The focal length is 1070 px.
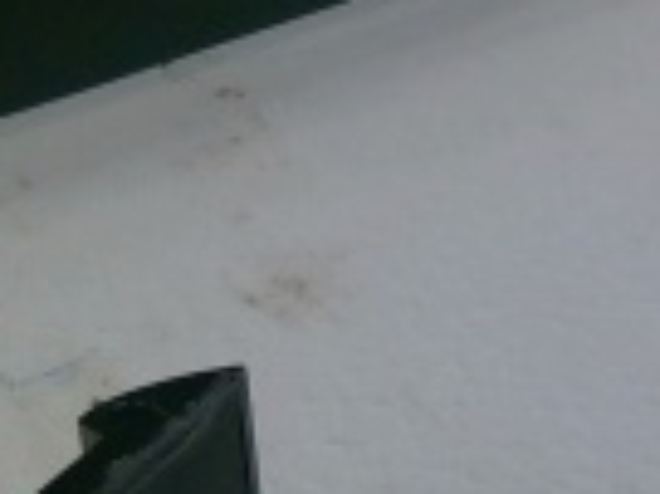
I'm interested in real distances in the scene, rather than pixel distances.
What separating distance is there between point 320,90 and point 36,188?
0.06m

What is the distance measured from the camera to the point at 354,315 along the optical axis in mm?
179

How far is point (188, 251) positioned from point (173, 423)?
10.3 centimetres

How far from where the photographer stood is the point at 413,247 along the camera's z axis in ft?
0.62

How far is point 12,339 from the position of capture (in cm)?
18.1

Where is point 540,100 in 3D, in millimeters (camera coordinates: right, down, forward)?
(43, -30, 218)

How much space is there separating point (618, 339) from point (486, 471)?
3.4cm

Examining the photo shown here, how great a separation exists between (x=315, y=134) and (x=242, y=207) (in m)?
0.02

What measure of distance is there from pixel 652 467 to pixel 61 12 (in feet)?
0.44

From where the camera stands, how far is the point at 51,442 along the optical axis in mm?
166

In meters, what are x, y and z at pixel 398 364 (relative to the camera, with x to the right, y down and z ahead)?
(0.011, 0.019, 0.171)

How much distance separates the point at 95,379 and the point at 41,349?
11 millimetres

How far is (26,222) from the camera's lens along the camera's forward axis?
7.89 inches

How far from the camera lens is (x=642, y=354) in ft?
0.55

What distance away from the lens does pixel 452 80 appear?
0.22 m

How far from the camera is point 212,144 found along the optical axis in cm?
21.3

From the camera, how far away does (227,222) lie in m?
0.20

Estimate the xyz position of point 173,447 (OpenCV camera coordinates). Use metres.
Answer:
(-0.012, 0.016, 0.087)
